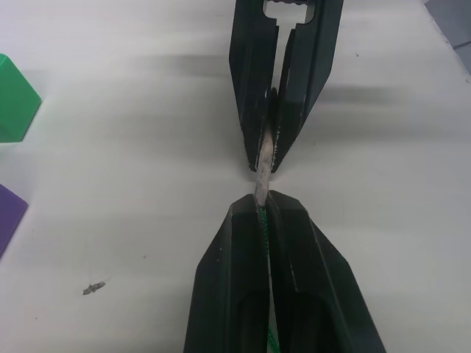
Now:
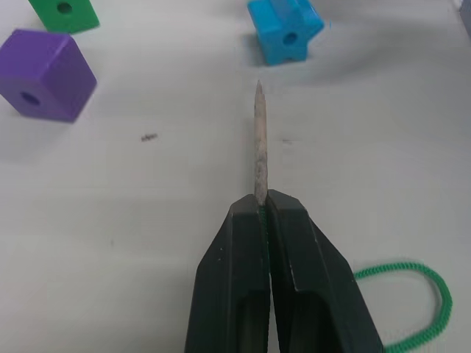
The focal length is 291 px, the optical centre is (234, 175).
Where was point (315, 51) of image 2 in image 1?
hidden
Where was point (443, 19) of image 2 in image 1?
[436, 73]
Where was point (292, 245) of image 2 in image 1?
on the gripper
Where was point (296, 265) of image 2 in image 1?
on the gripper
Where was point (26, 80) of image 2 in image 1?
out of view
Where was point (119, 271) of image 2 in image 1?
out of view
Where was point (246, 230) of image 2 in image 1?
on the gripper
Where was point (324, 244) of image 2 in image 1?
on the gripper
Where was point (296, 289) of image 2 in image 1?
on the gripper
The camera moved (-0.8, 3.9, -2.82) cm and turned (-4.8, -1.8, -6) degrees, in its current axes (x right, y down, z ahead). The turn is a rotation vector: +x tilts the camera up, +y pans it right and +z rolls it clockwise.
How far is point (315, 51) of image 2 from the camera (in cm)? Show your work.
Match in image 1: hidden, so can't triangulate
Depth by eye ~ 15.9 cm
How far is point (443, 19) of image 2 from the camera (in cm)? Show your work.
Match in image 1: (436, 73)
Lens distortion: small
With the camera's turn undone = (436, 73) rotated by (4.8, 1.8, 6) degrees = (468, 66)
Shift in y = 66 - 19 = 47 px
Pixels from centre = 66 - 175 = -109 px
Depth = (focal length * move down - pixels from centre * move ahead) / shift = (291 * 3.9 - (-109) * (-2.82)) / 47 = (1134.9 - 307.38) / 47 = 827.52 / 47 = 17.6 cm
